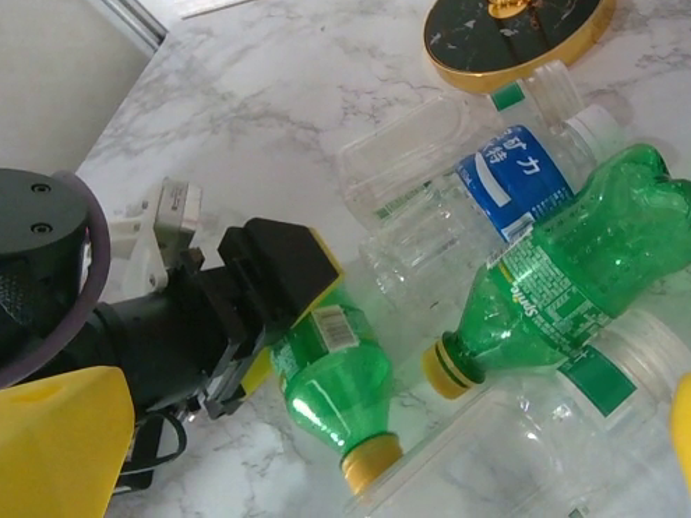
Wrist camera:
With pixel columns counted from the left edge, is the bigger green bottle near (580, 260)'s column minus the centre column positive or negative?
positive
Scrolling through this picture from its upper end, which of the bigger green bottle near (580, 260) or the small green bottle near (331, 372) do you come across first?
the bigger green bottle
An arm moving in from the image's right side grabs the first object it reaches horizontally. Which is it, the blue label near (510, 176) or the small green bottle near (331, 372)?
the blue label
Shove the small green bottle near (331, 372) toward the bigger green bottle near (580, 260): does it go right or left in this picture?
right
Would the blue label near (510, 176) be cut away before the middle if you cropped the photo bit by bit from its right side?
yes
